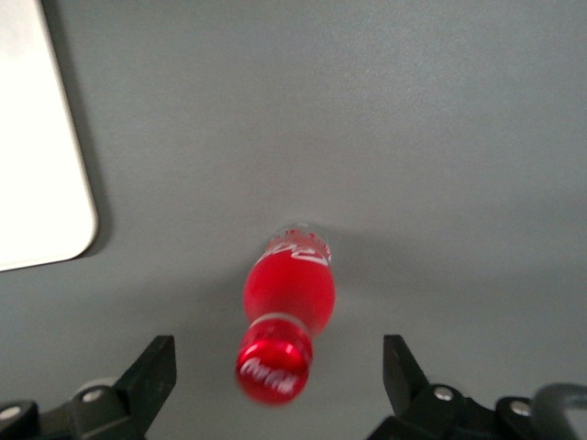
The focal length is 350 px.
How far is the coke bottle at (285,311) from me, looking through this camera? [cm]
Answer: approximately 16.4 centimeters
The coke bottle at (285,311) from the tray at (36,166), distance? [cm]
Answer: approximately 26.1 centimeters
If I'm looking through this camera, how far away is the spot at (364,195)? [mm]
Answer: approximately 292 millimeters
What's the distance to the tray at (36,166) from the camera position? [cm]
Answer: approximately 29.0 centimeters
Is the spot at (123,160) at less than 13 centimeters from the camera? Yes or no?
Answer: no
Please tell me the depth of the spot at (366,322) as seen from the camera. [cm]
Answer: approximately 30.6 centimeters
